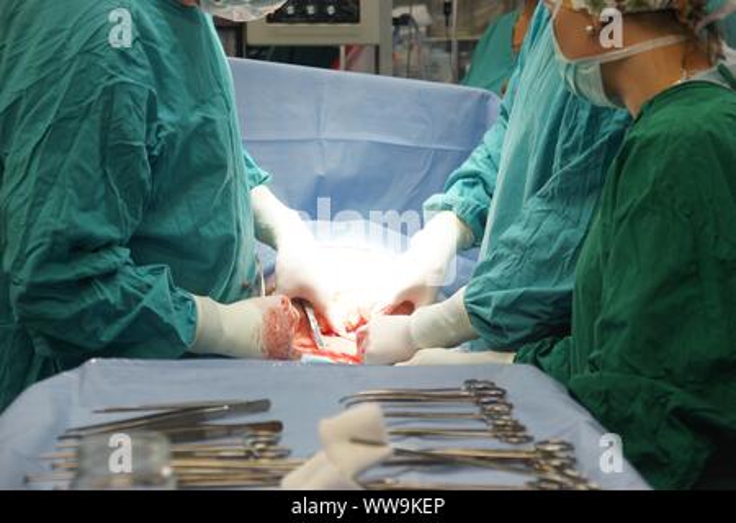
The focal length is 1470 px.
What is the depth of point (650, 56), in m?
1.45
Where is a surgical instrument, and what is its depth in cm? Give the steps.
Pixel: (172, 419)
Edges: (61, 437), (270, 404)
Apparent size = √((270 − 61)² + (437 − 404)²) = 212 px
Physical size ≈ 17.9 cm
Depth = focal length × physical size / apparent size = 1470 × 17.9 / 212 = 124.1 cm
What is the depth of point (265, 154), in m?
2.31
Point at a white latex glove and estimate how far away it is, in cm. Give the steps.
Pixel: (296, 255)
Edges: (255, 188), (341, 332)
Apparent size = √((341 − 255)² + (332 − 188)²) = 168 px
Physical size ≈ 22.1 cm
Depth = focal length × physical size / apparent size = 1470 × 22.1 / 168 = 193.4 cm
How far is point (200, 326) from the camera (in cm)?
158.1
